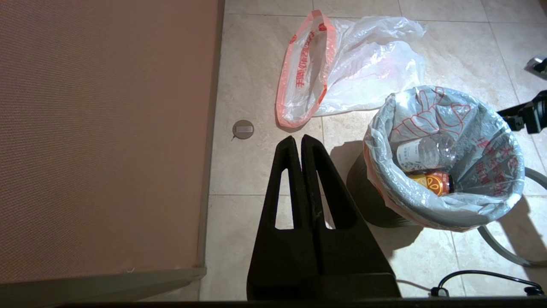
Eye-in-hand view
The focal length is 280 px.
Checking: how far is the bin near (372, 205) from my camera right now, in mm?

650 mm

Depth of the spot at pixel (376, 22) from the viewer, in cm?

81.5 cm

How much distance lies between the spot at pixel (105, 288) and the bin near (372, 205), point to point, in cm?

54.5 cm

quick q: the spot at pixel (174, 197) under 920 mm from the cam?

yes

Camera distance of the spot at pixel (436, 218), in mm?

416 mm

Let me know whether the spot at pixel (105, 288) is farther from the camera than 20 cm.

yes

